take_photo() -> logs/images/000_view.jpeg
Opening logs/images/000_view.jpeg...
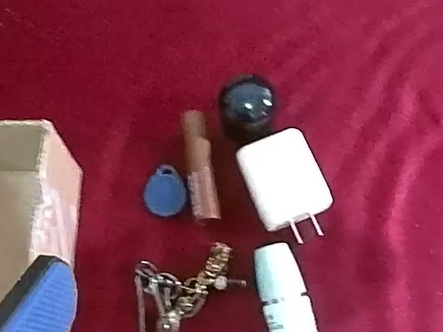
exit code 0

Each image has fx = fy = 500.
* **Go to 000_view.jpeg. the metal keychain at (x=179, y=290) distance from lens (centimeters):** 29
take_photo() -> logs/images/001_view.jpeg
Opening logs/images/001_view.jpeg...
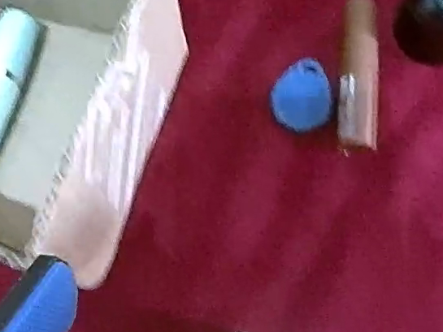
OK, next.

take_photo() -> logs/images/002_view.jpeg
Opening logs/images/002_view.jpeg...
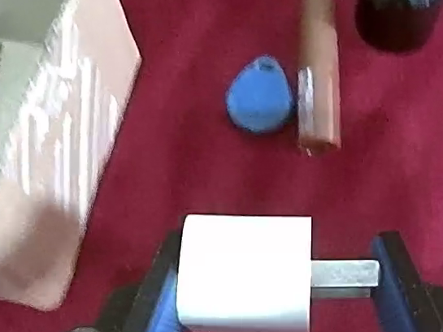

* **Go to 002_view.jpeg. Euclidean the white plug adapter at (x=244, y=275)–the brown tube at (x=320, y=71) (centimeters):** 12
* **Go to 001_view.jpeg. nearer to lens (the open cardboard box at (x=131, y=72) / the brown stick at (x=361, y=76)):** open cardboard box
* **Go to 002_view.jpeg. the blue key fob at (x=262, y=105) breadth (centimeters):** 3
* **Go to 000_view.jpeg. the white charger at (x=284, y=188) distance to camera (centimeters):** 30
